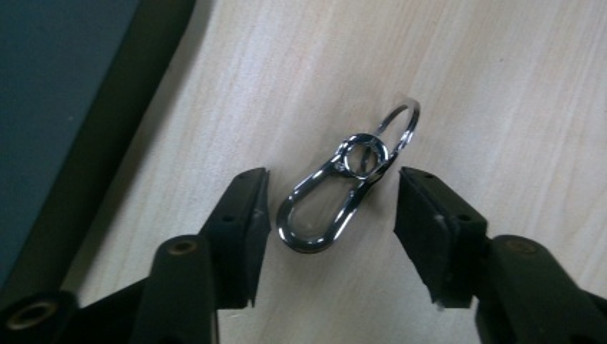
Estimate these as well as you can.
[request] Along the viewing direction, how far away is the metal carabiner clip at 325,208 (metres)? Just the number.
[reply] 0.115
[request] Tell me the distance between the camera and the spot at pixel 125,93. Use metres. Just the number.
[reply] 0.094
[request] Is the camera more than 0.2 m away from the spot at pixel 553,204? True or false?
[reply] false
